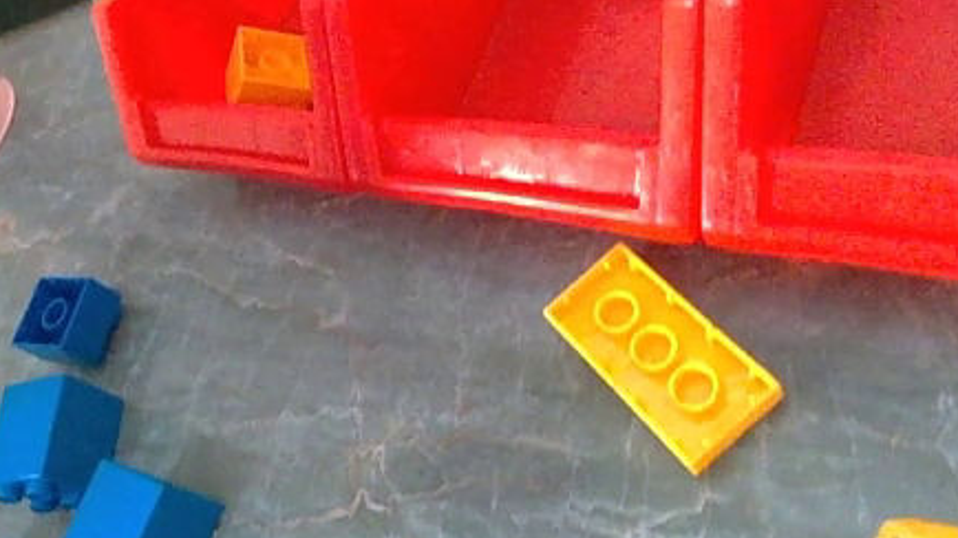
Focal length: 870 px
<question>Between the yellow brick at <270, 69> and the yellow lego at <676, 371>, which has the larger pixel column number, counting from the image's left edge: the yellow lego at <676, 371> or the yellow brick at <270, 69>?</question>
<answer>The yellow lego.</answer>
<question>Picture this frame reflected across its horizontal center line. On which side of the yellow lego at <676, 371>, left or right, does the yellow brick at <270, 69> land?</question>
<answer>Left.</answer>
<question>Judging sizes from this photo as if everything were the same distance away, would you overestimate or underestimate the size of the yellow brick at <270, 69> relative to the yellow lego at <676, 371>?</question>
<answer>Underestimate.</answer>
